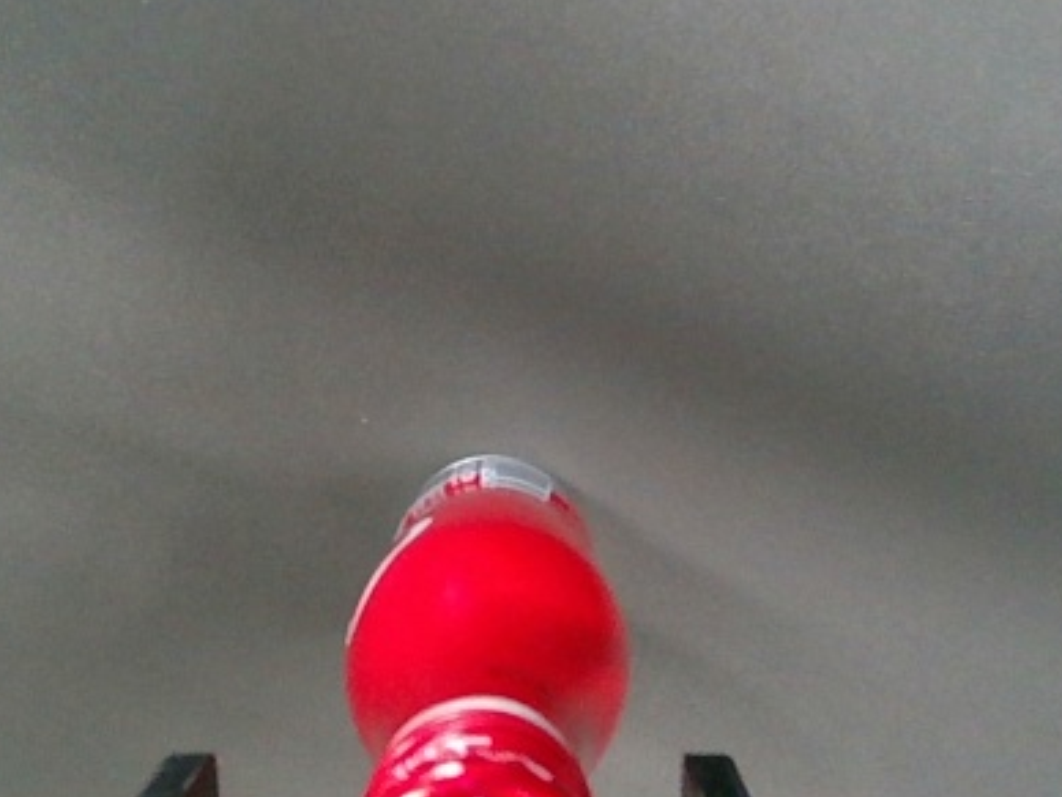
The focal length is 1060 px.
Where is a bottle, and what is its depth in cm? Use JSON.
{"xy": [485, 661], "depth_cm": 15.8}
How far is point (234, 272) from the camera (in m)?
0.290
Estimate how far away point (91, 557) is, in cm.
29.6
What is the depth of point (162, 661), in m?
0.298
